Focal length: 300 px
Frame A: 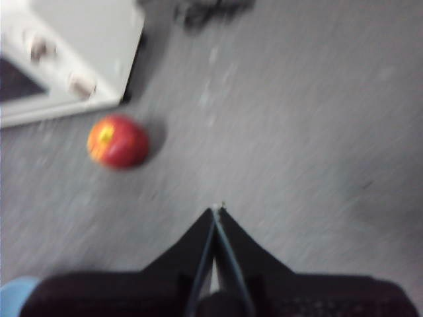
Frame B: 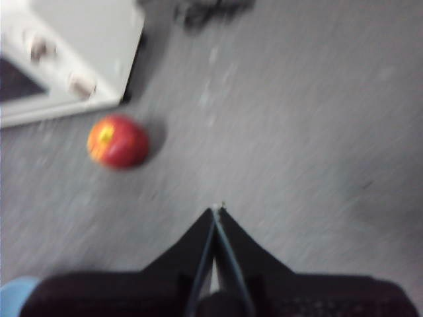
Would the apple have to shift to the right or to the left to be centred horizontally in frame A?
Right
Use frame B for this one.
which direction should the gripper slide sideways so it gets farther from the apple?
Right
